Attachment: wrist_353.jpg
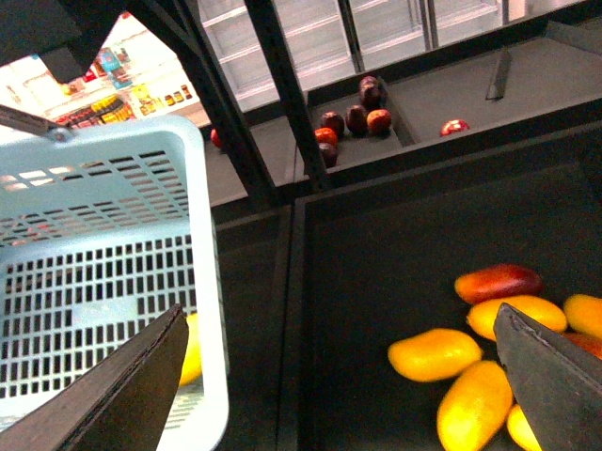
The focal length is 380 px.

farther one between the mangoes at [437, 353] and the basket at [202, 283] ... The mangoes.
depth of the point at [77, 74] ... 34.9 cm.
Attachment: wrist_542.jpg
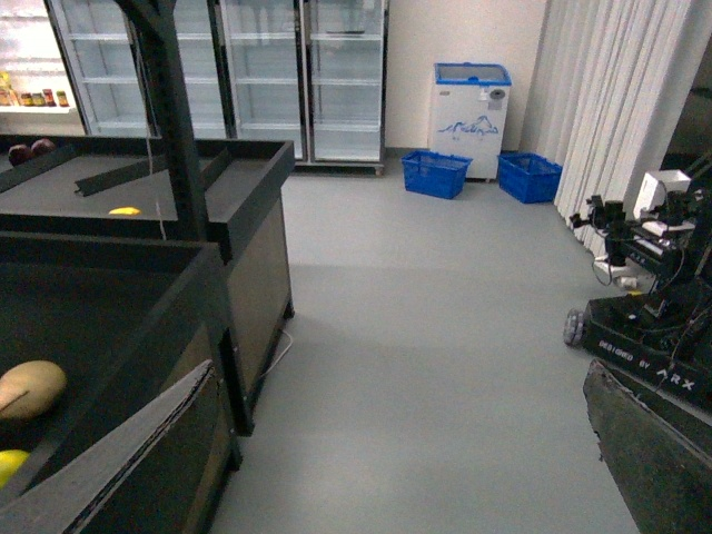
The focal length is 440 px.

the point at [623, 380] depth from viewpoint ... 8.8 cm.
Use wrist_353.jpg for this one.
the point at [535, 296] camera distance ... 52.4 cm.
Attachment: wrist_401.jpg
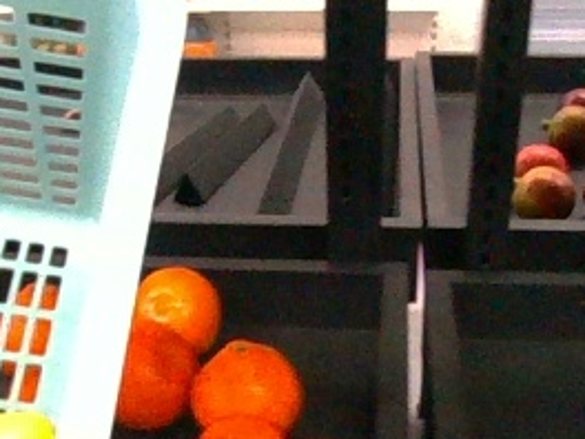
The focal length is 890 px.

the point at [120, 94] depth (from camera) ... 42.5 cm.
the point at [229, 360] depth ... 55.8 cm.
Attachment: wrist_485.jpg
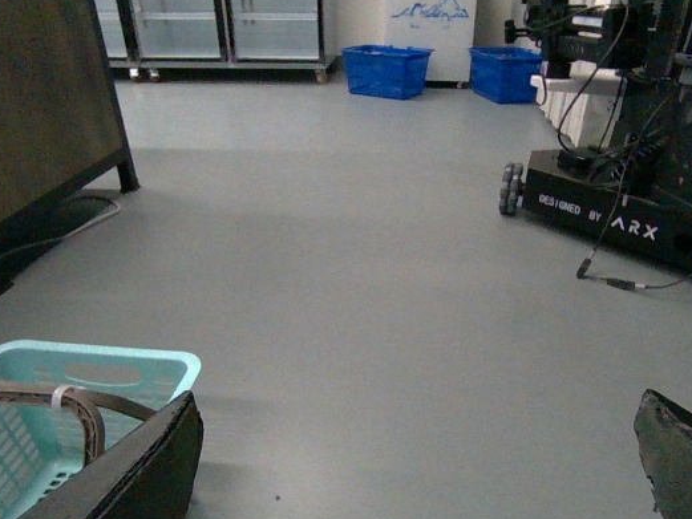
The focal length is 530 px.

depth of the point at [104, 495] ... 7.1 cm.
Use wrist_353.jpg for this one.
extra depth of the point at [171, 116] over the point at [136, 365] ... 27.0 cm.
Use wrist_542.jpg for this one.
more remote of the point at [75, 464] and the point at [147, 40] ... The point at [147, 40].
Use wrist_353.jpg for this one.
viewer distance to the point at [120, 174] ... 39.5 cm.
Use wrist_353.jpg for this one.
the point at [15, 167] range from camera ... 36.3 cm.
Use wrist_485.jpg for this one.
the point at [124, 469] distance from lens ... 7.6 cm.
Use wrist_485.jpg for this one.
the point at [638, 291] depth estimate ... 116.1 cm.
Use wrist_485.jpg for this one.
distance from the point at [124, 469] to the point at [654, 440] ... 8.8 cm.
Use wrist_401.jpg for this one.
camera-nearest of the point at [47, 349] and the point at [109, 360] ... The point at [109, 360].
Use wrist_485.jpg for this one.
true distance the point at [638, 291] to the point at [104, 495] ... 129.0 cm.
